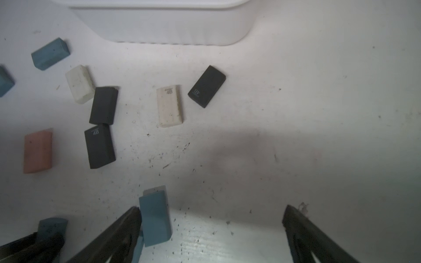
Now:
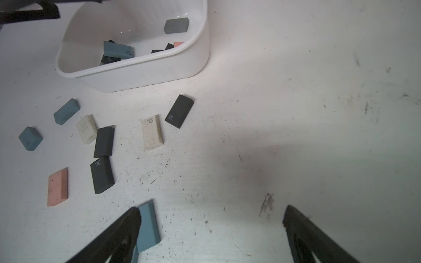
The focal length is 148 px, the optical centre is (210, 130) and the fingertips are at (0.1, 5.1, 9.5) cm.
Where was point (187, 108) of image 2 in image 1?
[217, 85]
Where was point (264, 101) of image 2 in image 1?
[311, 97]
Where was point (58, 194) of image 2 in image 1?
[38, 160]
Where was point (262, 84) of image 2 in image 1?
[311, 75]
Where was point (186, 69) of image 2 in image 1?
[222, 35]
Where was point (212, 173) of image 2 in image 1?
[240, 168]
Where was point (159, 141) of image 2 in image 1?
[179, 119]
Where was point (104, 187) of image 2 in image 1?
[103, 162]
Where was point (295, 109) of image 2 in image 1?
[346, 114]
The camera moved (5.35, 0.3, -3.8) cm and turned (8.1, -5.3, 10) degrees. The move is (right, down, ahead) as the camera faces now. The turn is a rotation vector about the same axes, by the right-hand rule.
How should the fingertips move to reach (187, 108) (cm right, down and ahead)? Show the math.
Same point in image 1: (217, 85)
Lens distortion: small
With the camera's turn undone = (217, 85) rotated by (-8.1, 5.3, -10) degrees = (224, 105)
Parallax in x = 224 - 187 = 37 px
Pixels from centre = 224 - 210 = 14 px
Depth = (focal length × move right - pixels from centre × move ahead) / parallax = (148 × 5.35 - 14 × (-3.8)) / 37 = (791.8 - (-53.2)) / 37 = 845 / 37 = 22.8 cm
Right of the camera ≈ -3.6 cm
Down from the camera ≈ -3.1 cm
From the fingertips = (right, down, depth) - fingertips = (-3.6, -3.1, 22.8) - (0.1, 5.1, 9.5) = (-3.7, -8.2, 13.3) cm
Between the fingers? no
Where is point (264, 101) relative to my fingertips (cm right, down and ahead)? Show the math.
Same point in image 1: (311, 97)
Lens distortion: small
With the camera's turn undone = (311, 97) rotated by (-8.1, 5.3, -10) degrees = (323, 98)
Parallax in x = 323 - 264 = 59 px
Pixels from centre = 323 - 210 = 113 px
Depth = (focal length × move right - pixels from centre × move ahead) / parallax = (148 × 5.35 - 113 × (-3.8)) / 59 = (791.8 - (-429.4)) / 59 = 1221.2 / 59 = 20.7 cm
Right of the camera ≈ 7.5 cm
Down from the camera ≈ -3.7 cm
From the fingertips = (right, down, depth) - fingertips = (7.5, -3.7, 20.7) - (0.1, 5.1, 9.5) = (7.4, -8.8, 11.2) cm
Between the fingers? no
